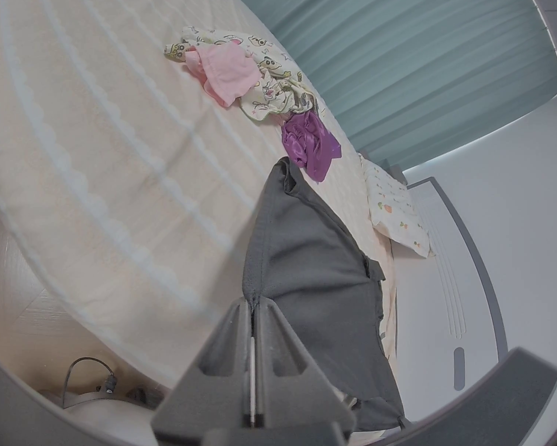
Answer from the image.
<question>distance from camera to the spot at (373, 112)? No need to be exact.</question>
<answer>About 133 centimetres.</answer>
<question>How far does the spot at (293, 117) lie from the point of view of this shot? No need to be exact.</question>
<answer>About 41 centimetres.</answer>
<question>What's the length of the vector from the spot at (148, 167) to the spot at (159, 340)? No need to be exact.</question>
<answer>About 17 centimetres.</answer>
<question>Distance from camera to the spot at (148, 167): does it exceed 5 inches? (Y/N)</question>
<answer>Y.</answer>
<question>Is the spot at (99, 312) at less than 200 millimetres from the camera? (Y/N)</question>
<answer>Y.</answer>
